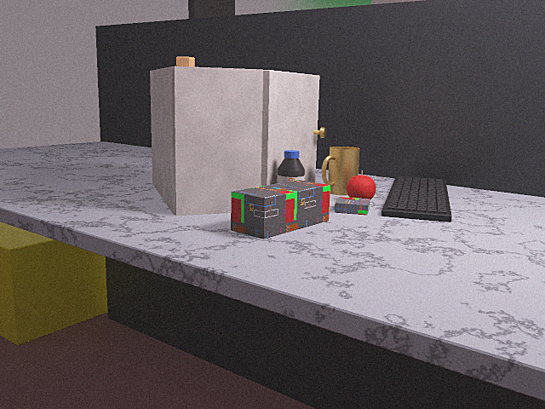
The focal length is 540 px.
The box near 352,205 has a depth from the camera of 1.06m.
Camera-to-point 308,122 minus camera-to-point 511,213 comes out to 0.17m.
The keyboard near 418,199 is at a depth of 1.13m.
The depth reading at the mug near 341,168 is 1.23m.
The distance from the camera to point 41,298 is 2.24m.
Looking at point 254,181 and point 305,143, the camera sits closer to point 254,181.
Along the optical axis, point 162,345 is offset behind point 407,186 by 0.93m.
